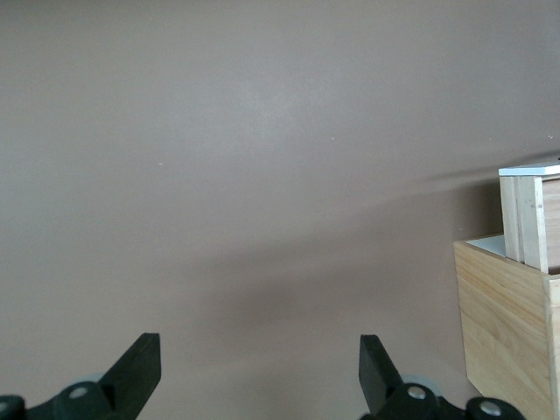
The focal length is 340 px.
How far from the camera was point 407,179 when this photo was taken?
1.863 feet

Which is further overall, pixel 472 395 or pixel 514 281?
pixel 472 395

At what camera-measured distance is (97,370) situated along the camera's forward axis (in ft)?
1.98

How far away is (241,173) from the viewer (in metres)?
0.56

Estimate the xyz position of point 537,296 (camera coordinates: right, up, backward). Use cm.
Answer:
(30.2, -9.8, -39.8)

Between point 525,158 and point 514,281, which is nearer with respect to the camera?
point 514,281

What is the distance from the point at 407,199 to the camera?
0.57 metres

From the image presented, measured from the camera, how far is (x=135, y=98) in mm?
541

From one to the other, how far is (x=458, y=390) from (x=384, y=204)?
37.8 cm

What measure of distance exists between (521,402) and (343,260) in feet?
1.02

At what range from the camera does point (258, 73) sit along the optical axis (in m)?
0.54

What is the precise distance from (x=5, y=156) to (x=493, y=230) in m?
0.83

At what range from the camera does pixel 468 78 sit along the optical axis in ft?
1.80

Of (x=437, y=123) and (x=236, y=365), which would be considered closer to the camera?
(x=437, y=123)

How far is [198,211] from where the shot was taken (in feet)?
1.87

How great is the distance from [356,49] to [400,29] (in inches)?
3.03

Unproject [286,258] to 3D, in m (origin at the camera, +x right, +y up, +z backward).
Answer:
(0.007, -0.077, -0.584)

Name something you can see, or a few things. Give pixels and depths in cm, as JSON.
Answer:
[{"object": "box", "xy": [507, 324], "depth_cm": 46.5}, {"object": "drawer", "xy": [524, 214], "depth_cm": 41.7}]
